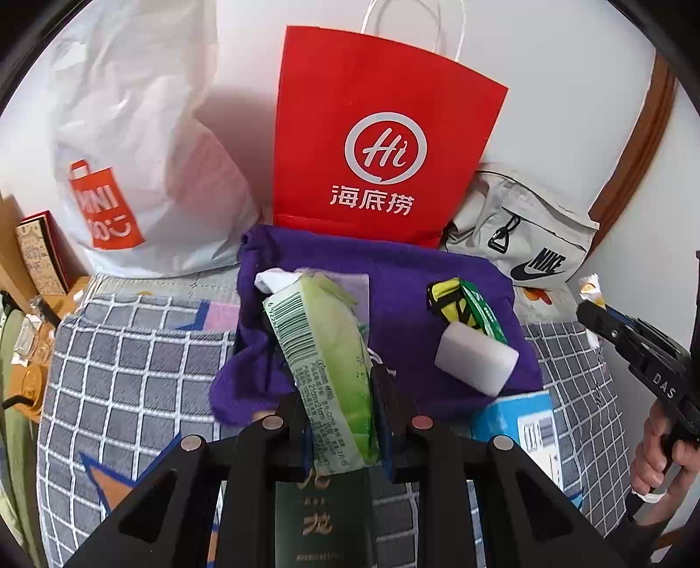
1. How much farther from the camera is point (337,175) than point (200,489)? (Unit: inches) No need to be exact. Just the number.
8
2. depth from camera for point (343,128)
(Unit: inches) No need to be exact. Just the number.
9
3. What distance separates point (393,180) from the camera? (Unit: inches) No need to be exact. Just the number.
11
